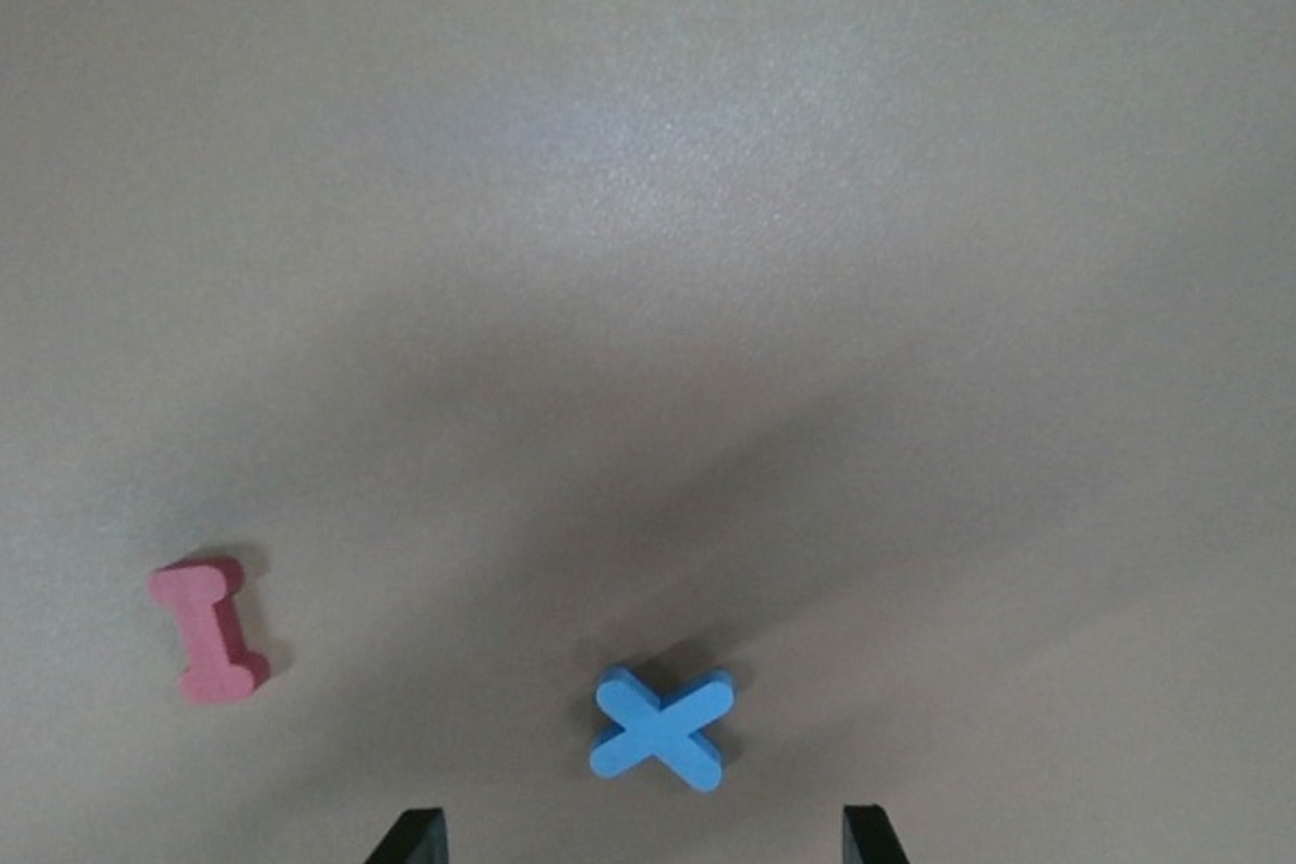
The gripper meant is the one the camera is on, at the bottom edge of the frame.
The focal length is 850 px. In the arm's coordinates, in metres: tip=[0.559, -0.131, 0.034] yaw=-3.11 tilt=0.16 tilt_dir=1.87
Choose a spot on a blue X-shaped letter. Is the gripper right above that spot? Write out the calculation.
Blue X-shaped letter: pixel (661, 730)
Spot straight below the gripper: (647, 747)
Offset right in the picture ≈ 0.003 m
Offset up in the picture ≈ 0.004 m
Picture right, in the arm's axes = (cos(yaw), sin(yaw)) = (cos(-3.11), sin(-3.11)) = (-1.000, -0.032)
Picture up, in the arm's axes = (-sin(yaw), cos(yaw)) = (0.032, -1.000)
Move = offset right × picture right + offset up × picture up = 0.003 × (-1.000, -0.032) + 0.004 × (0.032, -1.000) = (-0.003, -0.004) m
New position = tip + move = (0.559, -0.131) + (-0.003, -0.004) = (0.556, -0.135) m
Distance to move = √((-0.003)² + (-0.004)²) = 0.005 m
Lined up (within 0.02 m)? 0.005 < 0.02, so yes
